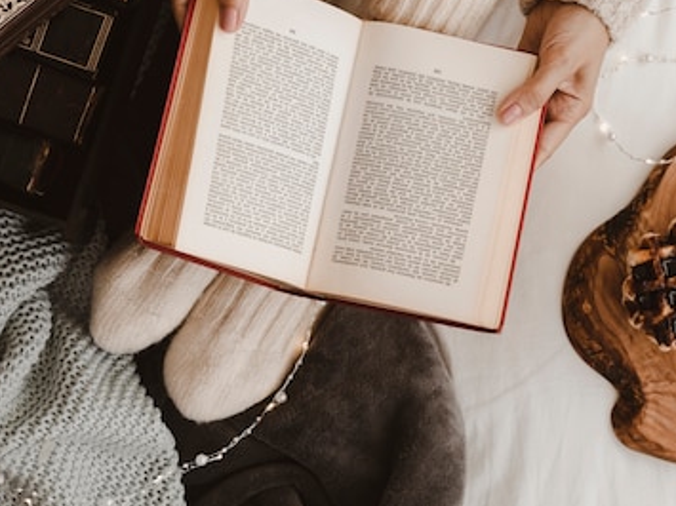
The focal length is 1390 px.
The real-world width of the open book at x=343, y=158 is close to 27.0 centimetres.
